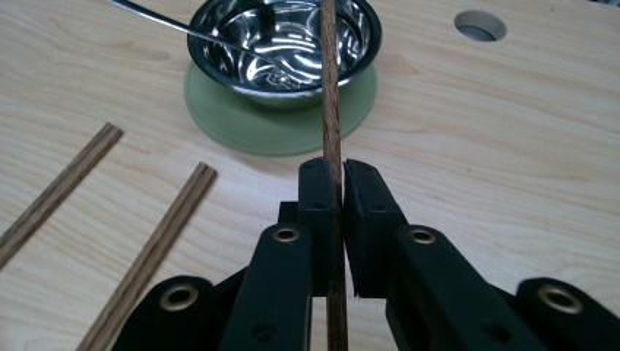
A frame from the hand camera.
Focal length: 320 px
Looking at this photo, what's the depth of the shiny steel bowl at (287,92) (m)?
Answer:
0.194 meters
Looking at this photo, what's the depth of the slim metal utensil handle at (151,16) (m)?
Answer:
0.205 meters
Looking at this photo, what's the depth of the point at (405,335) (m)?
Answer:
0.066 meters
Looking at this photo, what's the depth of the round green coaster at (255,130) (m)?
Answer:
0.238 meters
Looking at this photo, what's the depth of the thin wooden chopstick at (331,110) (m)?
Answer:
0.110 meters
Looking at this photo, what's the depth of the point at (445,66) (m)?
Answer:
0.281 meters
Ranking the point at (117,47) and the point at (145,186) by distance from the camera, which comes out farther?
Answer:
the point at (117,47)
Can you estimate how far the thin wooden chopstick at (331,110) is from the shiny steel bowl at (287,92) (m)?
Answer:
0.091 meters
